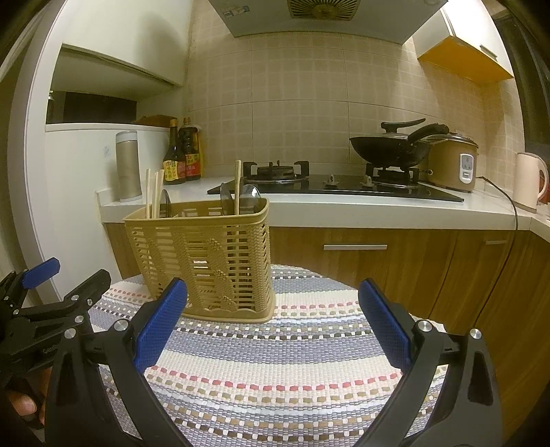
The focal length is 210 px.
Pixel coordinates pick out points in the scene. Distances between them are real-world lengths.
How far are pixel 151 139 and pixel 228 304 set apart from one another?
765 mm

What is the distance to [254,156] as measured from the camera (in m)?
0.966

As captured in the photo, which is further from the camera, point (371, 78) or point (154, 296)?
point (371, 78)

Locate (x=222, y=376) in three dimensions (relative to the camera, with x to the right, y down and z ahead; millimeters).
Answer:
(-55, 161, 175)

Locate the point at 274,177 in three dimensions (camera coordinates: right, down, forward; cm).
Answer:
(-0.3, -14.6, 66.0)

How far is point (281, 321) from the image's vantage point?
254 millimetres

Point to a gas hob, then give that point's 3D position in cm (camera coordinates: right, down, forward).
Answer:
(330, 185), at (14.1, -9.6, 52.3)

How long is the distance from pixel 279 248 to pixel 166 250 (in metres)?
0.263

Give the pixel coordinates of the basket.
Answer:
[206,261]

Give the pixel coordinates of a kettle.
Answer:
(528,180)

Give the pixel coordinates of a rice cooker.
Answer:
(453, 162)

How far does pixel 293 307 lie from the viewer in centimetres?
28.0

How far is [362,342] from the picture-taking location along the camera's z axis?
205 millimetres

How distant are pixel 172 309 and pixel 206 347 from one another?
167 mm

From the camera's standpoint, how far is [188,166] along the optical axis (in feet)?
2.713

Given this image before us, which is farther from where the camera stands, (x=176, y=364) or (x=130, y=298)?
(x=130, y=298)

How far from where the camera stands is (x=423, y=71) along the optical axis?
0.689m

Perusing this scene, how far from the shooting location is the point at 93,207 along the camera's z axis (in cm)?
44.6

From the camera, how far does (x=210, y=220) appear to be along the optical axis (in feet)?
0.667

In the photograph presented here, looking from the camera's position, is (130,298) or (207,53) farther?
(207,53)

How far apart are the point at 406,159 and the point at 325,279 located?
1.628 ft

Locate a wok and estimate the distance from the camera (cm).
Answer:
(392,146), 53.7 cm
